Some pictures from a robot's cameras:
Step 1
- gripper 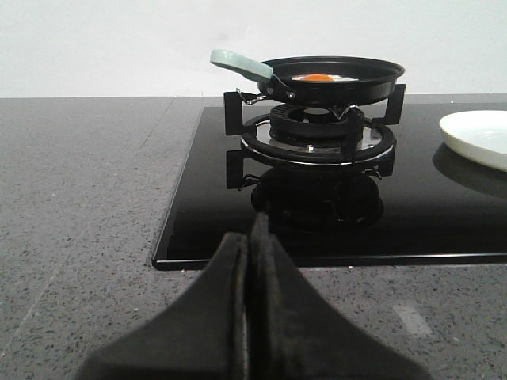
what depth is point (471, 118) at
Roughly 48.8cm
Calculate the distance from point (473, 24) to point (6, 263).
Roughly 76.5cm
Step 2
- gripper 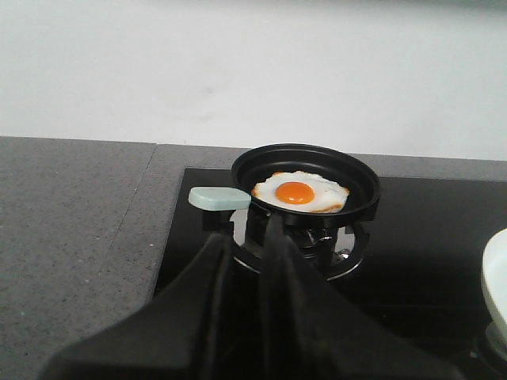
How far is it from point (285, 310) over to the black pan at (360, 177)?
Roughly 39.2cm
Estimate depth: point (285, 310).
Roughly 8.7cm
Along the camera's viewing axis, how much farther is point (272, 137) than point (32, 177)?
Roughly 15.1cm
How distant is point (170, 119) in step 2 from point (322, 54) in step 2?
Roughly 28.1cm
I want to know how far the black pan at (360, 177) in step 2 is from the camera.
Roughly 46.0cm
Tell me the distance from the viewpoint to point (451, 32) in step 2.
Roughly 63.6cm
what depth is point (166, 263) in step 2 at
Roughly 41.4cm
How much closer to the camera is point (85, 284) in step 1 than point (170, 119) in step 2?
44.3cm
